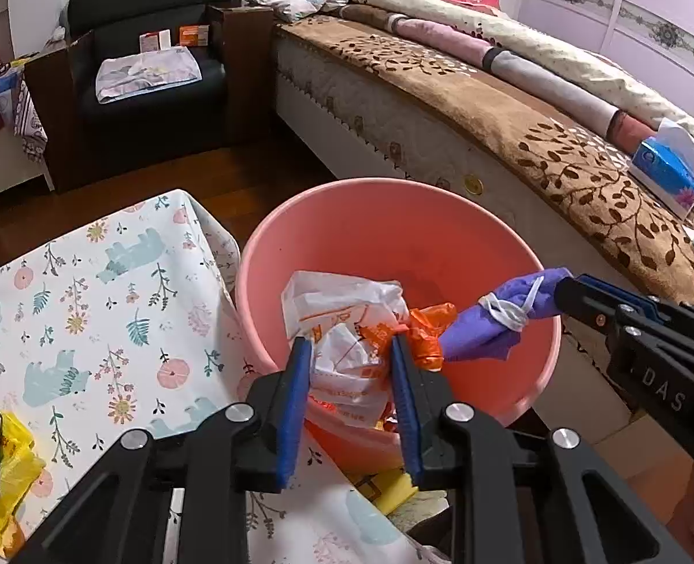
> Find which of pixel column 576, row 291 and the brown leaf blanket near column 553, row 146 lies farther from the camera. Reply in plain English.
Looks like the brown leaf blanket near column 553, row 146.
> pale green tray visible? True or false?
False.
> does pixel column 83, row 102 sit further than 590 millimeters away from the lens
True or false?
True.
